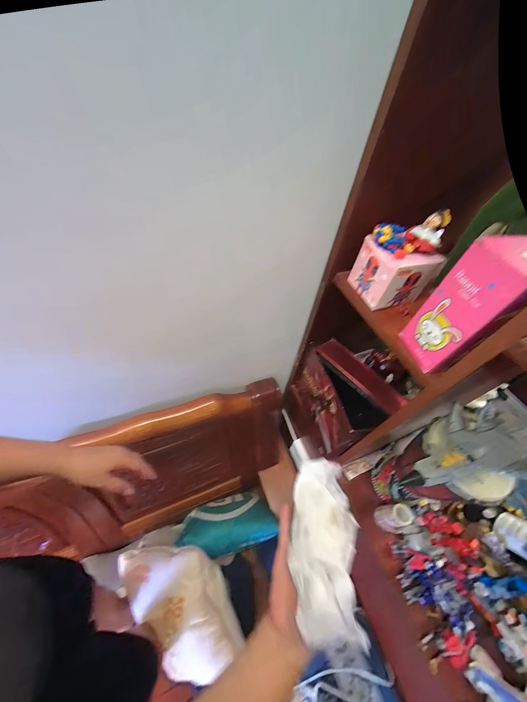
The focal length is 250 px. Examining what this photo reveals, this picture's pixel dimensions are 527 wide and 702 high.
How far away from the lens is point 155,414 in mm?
633

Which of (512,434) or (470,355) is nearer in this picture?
(470,355)

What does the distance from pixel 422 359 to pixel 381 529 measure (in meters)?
0.493

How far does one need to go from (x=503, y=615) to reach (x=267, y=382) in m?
0.720

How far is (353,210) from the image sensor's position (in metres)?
0.411

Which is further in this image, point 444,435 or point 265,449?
point 265,449

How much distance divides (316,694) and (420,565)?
50.1cm

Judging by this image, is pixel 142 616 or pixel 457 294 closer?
pixel 457 294

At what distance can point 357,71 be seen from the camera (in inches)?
9.76

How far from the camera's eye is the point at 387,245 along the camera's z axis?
38.4 centimetres

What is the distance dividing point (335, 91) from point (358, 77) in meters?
0.041

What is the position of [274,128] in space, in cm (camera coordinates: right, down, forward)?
(1.0, -18.9, 20.8)

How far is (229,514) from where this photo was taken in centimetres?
84.9

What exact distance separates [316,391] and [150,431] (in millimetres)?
448

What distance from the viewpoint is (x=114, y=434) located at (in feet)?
1.965

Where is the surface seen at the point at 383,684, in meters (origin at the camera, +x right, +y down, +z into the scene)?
(0.312, 0.865, 0.636)

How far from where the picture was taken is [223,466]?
36.45 inches

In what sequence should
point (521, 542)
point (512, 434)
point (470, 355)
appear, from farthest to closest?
point (521, 542) > point (512, 434) > point (470, 355)

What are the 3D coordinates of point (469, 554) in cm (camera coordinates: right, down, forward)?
(47.0, 46.3, 55.9)

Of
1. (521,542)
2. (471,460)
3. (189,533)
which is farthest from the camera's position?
(189,533)

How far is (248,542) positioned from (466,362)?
84.1 cm

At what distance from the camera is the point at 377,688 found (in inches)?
25.20

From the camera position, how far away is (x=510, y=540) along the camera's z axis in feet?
1.696
